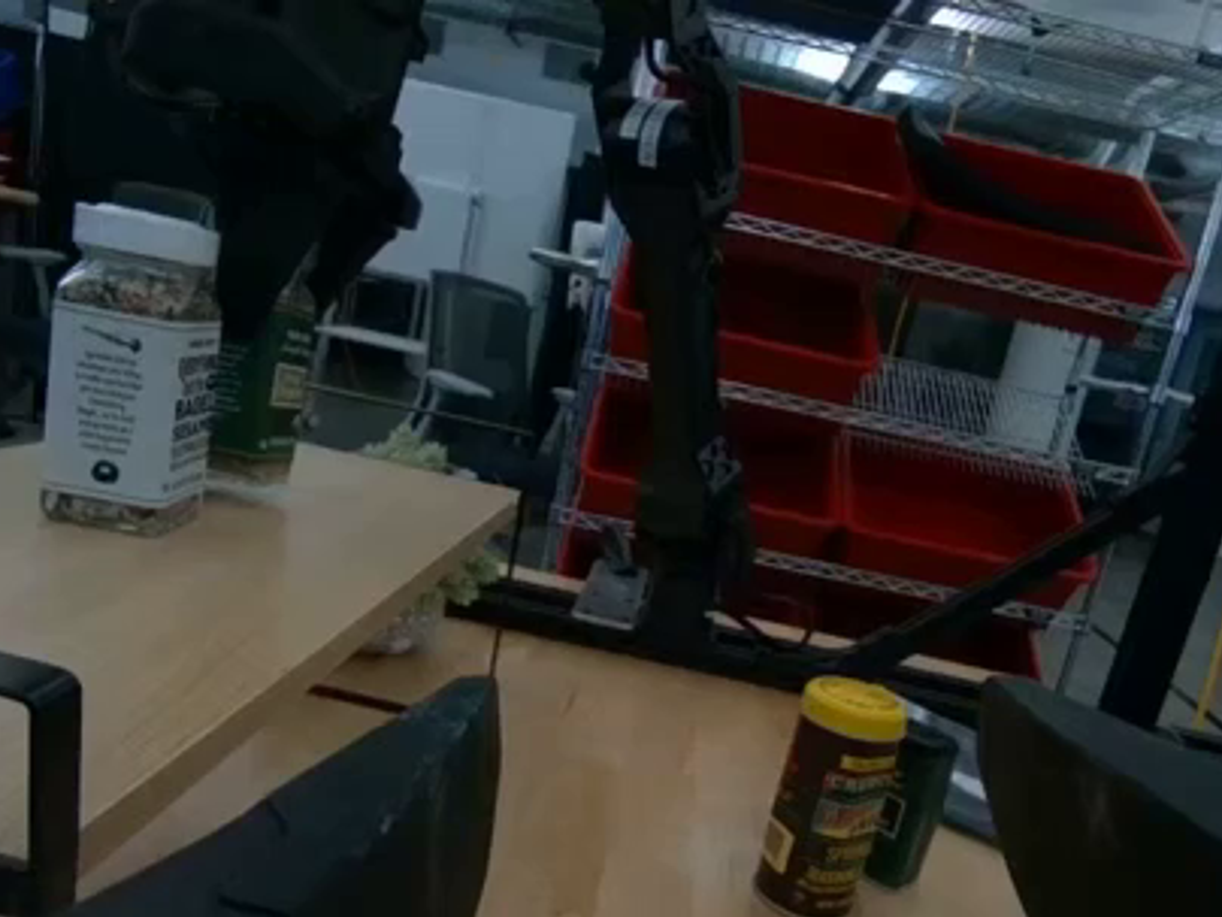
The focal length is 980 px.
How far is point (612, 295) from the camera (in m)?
2.003
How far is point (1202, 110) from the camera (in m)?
4.343
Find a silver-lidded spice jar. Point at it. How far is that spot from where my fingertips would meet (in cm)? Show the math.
Where the fingertips would meet: at (751, 727), depth ≈ 11.0 cm
Silver-lidded spice jar: at (140, 319), depth ≈ 31.8 cm
Forward = object depth − fingertip depth = 31.8 − 11.0 = 20.8 cm
Right of the fingertips ≈ -18.0 cm
Down from the fingertips ≈ -9.6 cm
Distance = √(forward² + right² + down²) = √(20.8² + (-18.0)² + (-9.6)²) = 29.1 cm
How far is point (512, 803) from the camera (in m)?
0.505
